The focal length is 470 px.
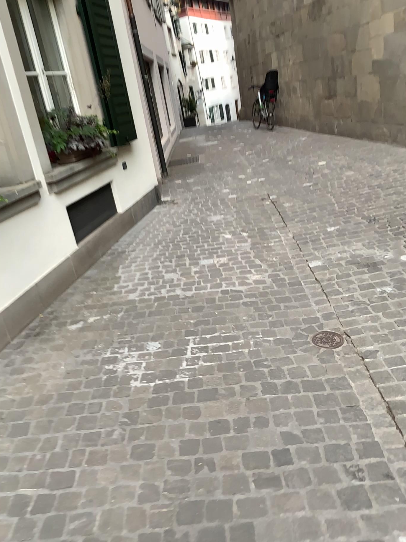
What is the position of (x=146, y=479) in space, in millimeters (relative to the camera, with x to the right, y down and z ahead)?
(-222, 816, 1839)

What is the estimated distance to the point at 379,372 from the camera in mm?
2296

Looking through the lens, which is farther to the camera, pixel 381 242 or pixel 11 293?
pixel 381 242

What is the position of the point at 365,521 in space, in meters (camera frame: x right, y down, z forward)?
(0.54, 0.83, 1.57)

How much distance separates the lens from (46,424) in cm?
221

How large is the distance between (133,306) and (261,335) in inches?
40.1

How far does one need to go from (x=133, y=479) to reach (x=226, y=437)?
0.42 m

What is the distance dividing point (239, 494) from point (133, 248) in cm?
309

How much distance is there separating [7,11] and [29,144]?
0.98m

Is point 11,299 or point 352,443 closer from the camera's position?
point 352,443

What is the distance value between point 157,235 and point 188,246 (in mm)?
570

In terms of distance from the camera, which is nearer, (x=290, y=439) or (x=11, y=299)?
(x=290, y=439)

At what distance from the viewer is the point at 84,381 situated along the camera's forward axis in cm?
251

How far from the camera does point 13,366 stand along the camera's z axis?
108 inches

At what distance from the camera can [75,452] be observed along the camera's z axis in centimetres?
202

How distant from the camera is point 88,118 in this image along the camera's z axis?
14.0ft

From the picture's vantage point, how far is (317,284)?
3282 mm

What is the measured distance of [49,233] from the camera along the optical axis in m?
3.61

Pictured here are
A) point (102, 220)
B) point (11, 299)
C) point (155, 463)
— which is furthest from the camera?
point (102, 220)

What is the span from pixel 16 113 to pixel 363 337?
2736 millimetres

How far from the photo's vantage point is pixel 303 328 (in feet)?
9.07

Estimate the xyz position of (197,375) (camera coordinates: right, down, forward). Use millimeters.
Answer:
(-29, 547, 2459)

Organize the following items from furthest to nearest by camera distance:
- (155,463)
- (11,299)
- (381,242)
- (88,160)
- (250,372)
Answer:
(88,160) → (381,242) → (11,299) → (250,372) → (155,463)
